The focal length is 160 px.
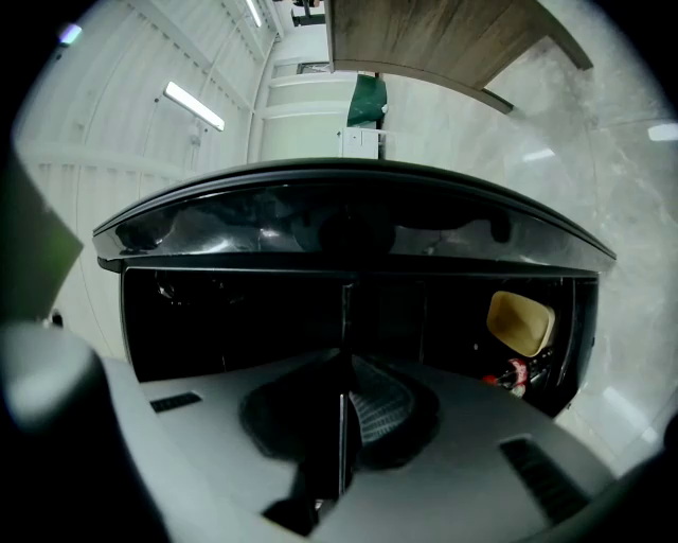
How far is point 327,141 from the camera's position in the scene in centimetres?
256.8

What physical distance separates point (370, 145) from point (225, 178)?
2.971 meters

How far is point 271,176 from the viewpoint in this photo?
71mm

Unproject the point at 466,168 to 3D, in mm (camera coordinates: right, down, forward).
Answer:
(701, -595, 696)

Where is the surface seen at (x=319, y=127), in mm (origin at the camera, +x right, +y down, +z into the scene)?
(-498, -2809, 2502)

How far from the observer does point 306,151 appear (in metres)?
2.612

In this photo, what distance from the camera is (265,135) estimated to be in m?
2.529

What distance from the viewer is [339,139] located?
7.157ft

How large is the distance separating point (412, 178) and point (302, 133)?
373.5 cm

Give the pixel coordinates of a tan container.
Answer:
[518, 322]

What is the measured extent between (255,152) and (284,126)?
782 mm

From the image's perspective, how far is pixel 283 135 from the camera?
8.313 feet

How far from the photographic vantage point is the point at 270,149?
2.602 metres

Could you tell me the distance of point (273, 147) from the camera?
259.7cm
